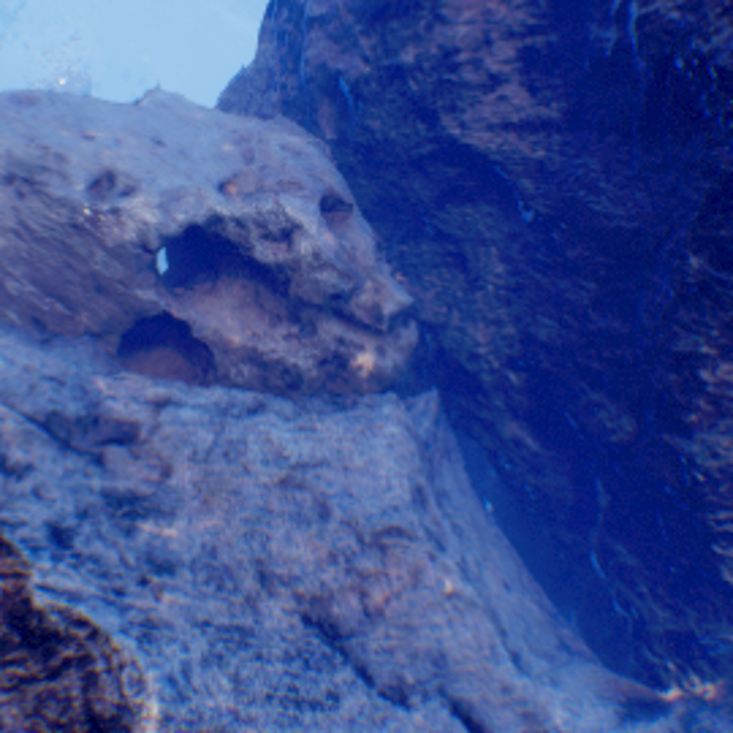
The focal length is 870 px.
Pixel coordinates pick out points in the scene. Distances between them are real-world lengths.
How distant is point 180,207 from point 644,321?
2.99 metres

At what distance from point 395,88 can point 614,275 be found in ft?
6.96

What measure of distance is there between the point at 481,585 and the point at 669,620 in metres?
1.14

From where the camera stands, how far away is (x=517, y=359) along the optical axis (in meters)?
6.26

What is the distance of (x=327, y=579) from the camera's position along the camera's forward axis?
4.95m

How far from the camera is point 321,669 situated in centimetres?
443

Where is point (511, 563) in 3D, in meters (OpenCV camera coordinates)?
(1.07, 1.43, 7.31)

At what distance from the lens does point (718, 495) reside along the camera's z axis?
17.0 ft

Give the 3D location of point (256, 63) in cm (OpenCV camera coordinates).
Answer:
(-106, -292, 787)

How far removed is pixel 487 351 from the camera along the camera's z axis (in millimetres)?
6433

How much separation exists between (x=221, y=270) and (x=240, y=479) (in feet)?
5.68

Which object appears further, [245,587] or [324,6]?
[324,6]

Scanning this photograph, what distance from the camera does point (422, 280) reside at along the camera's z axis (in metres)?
6.87

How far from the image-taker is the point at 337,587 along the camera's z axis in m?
4.95

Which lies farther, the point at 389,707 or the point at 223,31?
the point at 223,31

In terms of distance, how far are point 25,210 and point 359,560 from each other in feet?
10.3

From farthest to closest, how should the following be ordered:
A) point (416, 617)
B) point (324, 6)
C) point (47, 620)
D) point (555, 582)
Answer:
point (555, 582)
point (324, 6)
point (416, 617)
point (47, 620)

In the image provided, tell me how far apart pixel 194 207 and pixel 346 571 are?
2515 millimetres

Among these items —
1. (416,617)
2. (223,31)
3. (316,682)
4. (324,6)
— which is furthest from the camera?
(223,31)

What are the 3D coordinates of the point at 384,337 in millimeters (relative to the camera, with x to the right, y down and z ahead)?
(94, -254, 6278)

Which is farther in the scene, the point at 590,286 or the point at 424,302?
the point at 424,302

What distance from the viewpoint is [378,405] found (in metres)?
6.19

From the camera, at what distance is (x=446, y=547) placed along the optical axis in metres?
5.95
